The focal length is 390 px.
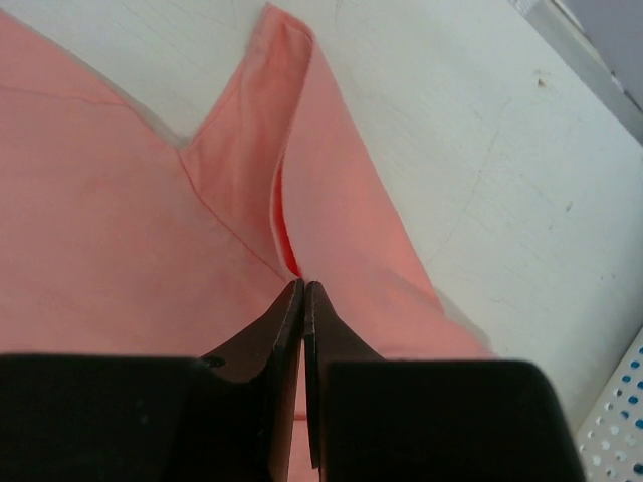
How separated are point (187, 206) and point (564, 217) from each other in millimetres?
235

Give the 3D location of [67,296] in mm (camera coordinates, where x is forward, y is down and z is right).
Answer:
(192, 24, -125)

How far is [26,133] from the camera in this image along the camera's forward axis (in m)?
0.180

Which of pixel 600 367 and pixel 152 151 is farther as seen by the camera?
pixel 600 367

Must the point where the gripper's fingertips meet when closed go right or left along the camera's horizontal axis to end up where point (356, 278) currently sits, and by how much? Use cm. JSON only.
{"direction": "right", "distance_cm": 2.6}

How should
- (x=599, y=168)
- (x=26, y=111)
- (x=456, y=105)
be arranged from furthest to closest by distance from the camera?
(x=599, y=168)
(x=456, y=105)
(x=26, y=111)

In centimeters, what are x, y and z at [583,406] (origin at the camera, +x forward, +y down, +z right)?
(27.6, 11.3, 18.6)

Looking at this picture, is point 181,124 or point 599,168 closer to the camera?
point 181,124

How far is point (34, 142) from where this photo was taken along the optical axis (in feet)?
0.595

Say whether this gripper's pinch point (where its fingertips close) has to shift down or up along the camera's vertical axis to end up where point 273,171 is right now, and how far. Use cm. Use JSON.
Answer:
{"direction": "up", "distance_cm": 5.7}

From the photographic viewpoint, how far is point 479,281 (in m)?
0.247

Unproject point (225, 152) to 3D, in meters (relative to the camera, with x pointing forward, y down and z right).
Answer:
(0.204, -0.049, -0.050)

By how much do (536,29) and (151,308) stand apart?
294mm

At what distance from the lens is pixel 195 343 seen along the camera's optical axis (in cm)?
20.9

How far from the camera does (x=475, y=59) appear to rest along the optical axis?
0.231m

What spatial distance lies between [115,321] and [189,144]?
0.320ft

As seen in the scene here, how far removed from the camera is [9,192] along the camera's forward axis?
18.1cm

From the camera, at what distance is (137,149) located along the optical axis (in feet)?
0.633

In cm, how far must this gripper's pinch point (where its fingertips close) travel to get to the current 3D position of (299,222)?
7.5

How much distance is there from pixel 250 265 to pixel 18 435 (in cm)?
18.3

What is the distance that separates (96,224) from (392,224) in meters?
0.156

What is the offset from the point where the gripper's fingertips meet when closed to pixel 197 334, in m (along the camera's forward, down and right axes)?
(0.059, 0.030, -0.060)

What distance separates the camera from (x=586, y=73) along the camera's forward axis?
26.7 centimetres

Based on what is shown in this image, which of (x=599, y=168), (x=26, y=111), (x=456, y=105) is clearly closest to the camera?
(x=26, y=111)

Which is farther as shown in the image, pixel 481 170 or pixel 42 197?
pixel 481 170

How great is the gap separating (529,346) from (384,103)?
185 millimetres

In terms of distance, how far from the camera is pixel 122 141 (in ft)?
0.625
